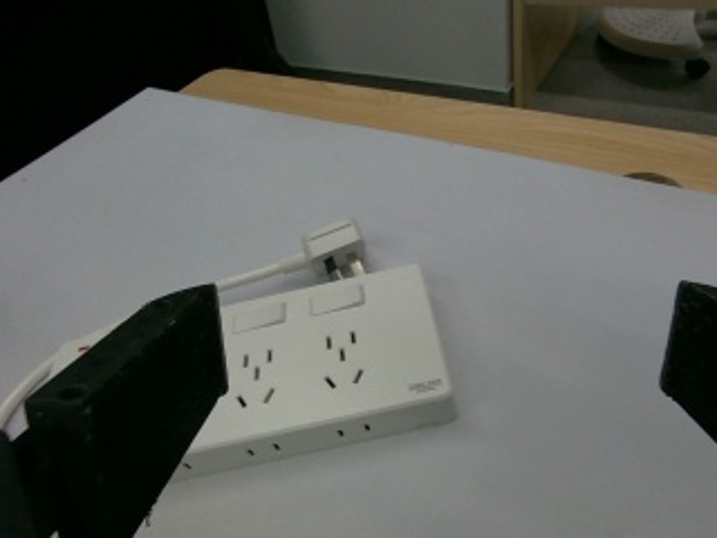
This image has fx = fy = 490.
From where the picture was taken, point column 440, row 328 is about 26.9 centimeters away.
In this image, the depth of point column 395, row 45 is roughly 148.5 centimeters.
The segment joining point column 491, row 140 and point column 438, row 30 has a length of 113.5 centimeters.
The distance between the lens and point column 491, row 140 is 41.3 centimeters.
